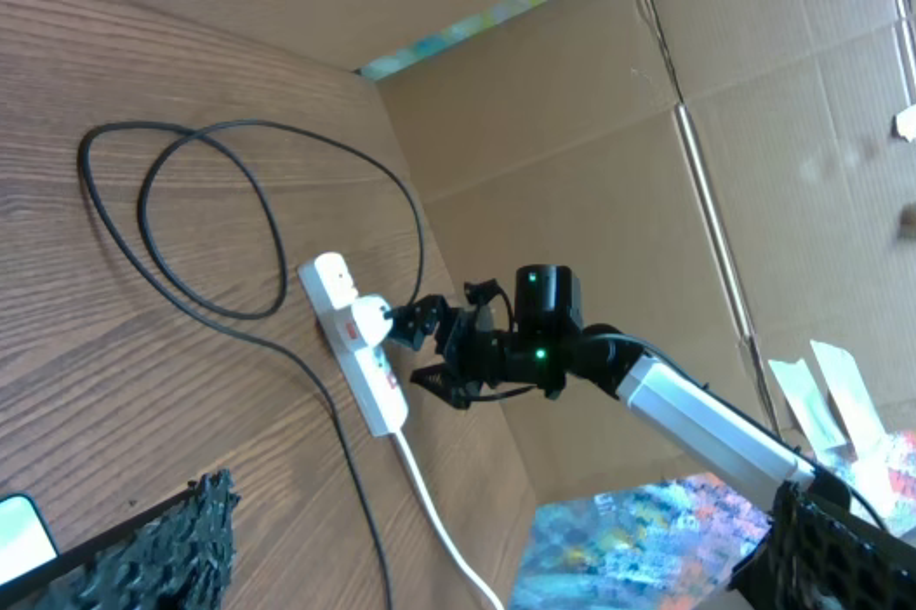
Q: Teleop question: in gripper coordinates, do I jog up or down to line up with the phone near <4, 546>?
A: The gripper should go down.
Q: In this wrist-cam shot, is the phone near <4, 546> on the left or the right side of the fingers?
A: Left for the phone near <4, 546>.
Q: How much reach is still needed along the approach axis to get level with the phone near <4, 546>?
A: The phone near <4, 546>: 12.8 centimeters.
